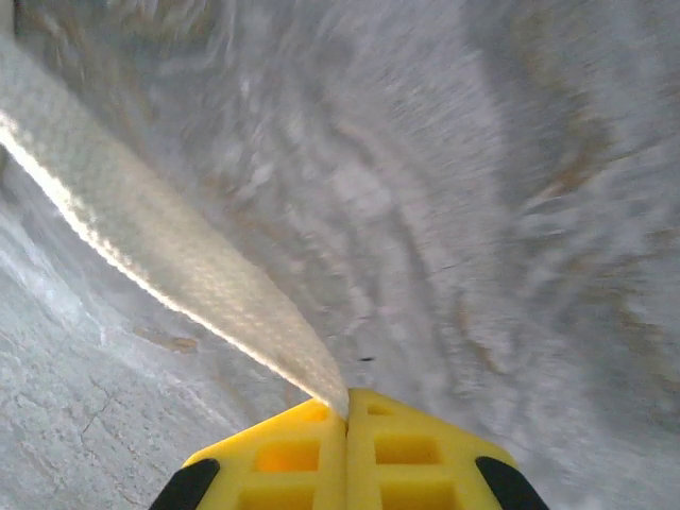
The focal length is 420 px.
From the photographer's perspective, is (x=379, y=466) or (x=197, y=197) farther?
(x=197, y=197)

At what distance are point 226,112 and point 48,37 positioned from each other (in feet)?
0.21

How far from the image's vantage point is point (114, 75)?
0.14m

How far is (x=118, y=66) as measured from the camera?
0.467ft

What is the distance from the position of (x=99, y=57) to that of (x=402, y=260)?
129 millimetres

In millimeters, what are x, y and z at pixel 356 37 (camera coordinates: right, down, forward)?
(5, -79, 149)

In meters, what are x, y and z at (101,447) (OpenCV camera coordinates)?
(-0.092, 0.074, 0.157)

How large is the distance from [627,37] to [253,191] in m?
0.15

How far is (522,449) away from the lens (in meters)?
0.17

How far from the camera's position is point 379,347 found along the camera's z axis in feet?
0.54

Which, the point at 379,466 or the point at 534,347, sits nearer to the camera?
the point at 379,466

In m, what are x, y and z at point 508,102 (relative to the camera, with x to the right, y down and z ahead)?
(0.063, -0.058, 0.157)

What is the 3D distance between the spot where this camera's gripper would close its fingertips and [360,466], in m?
0.03

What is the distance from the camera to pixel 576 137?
16.1cm

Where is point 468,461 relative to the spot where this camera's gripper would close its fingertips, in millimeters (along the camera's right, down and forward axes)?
(18, -4, -31)

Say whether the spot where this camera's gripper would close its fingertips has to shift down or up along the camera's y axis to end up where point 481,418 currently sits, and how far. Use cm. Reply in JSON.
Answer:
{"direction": "down", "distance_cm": 3.2}

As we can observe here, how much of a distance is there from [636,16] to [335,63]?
0.12 m

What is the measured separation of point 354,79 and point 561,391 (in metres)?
0.15

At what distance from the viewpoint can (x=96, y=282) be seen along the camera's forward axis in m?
0.15

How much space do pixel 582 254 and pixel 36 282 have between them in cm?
20.8

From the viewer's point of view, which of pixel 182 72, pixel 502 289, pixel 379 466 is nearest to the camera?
pixel 379 466

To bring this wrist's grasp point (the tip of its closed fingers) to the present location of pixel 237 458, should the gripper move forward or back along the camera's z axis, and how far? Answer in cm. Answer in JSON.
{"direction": "back", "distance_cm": 2.9}

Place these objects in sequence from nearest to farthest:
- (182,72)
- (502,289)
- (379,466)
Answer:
(379,466) < (182,72) < (502,289)

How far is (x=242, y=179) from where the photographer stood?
15.1 centimetres

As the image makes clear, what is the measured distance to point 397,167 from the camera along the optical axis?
0.16 m

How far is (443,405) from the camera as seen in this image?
0.552 feet

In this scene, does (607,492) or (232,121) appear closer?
(232,121)
